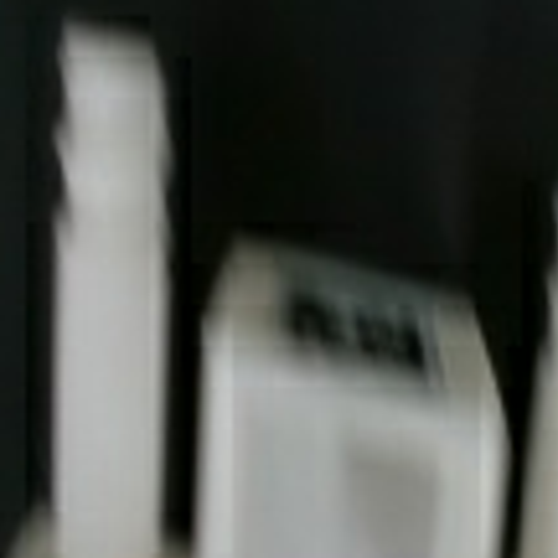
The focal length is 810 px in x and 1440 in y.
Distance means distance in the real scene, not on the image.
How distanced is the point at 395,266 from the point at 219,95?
3.4 cm

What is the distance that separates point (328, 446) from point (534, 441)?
0.125 feet

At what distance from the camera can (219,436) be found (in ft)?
0.46

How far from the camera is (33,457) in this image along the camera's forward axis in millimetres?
152

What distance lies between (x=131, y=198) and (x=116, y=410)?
2.1 centimetres

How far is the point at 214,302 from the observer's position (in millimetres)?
145

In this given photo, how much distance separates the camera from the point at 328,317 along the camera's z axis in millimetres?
140

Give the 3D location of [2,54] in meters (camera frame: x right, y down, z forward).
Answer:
(-0.045, -0.021, 0.142)

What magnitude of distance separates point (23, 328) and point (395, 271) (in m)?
0.07

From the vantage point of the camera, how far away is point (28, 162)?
14.4 centimetres

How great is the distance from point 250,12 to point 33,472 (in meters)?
0.06

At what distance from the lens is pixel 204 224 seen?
14.4cm

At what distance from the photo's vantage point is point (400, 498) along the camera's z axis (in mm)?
139

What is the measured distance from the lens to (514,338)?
142 mm

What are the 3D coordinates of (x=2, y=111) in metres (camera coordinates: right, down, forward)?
(-0.045, -0.015, 0.143)

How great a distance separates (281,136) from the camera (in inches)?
5.53

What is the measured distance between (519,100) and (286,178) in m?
0.04

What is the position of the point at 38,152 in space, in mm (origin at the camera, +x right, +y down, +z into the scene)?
(-40, -12, 144)
